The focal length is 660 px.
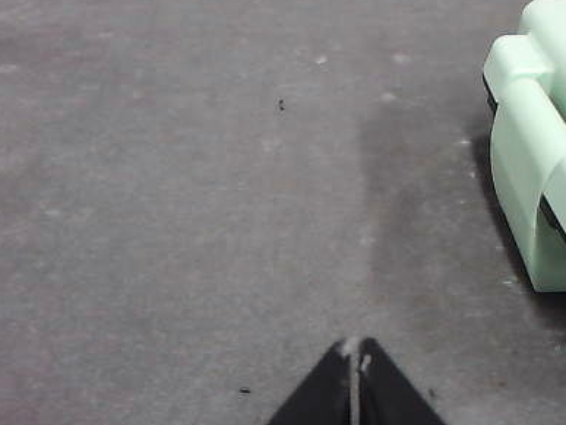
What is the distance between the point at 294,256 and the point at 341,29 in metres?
0.307

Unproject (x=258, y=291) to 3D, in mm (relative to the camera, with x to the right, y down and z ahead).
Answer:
(-11, 36, 305)

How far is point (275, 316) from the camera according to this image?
0.291 m

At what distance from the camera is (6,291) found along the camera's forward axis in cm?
31.3

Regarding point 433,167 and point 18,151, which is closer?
point 433,167

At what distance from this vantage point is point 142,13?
612 millimetres

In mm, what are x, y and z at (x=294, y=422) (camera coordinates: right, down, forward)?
(2, 28, 90)

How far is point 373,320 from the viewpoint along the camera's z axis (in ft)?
0.939

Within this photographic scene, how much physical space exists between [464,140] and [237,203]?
0.151 m

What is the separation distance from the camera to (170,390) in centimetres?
26.3

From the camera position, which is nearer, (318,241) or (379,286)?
(379,286)

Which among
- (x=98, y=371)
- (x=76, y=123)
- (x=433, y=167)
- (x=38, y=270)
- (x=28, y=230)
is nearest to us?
(x=98, y=371)

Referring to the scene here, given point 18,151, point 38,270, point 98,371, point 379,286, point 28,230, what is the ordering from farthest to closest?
point 18,151, point 28,230, point 38,270, point 379,286, point 98,371

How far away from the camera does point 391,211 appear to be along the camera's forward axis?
0.350 meters

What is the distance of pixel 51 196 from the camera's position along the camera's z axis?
1.228ft

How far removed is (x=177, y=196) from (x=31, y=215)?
73 mm

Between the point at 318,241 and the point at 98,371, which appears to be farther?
the point at 318,241

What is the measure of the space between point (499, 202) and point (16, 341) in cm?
22.7

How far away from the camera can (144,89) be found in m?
0.481

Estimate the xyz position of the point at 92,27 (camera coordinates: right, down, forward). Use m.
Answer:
(-0.160, -0.158, 0.585)

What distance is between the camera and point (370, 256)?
32.1 cm

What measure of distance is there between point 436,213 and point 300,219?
0.072 meters

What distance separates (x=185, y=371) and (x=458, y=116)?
25.9 cm
